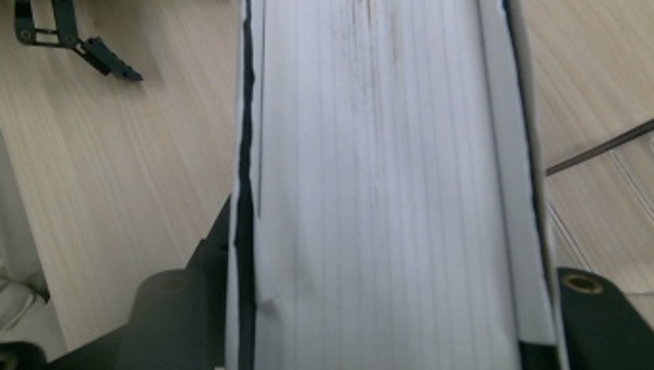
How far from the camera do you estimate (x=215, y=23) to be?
12.09 inches

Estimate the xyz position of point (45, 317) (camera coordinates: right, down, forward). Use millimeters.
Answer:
(-249, 117, 355)

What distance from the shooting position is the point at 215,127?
0.29m

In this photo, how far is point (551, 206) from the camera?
0.27m

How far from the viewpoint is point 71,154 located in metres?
0.28

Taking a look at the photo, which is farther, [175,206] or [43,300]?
[43,300]

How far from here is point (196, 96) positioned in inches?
11.50

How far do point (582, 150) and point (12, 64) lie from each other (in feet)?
1.34

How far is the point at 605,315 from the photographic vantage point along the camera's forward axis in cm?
6.7

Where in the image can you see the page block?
[386,198]

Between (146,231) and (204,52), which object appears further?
(204,52)

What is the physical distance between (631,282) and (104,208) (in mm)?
337

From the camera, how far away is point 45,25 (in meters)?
0.30

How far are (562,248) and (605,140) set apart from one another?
0.263ft

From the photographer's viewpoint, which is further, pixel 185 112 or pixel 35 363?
pixel 185 112

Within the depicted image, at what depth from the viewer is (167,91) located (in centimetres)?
29.3

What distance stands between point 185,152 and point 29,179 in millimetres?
109

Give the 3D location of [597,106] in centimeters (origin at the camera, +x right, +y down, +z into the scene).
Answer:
(18.3, -5.3, 28.8)
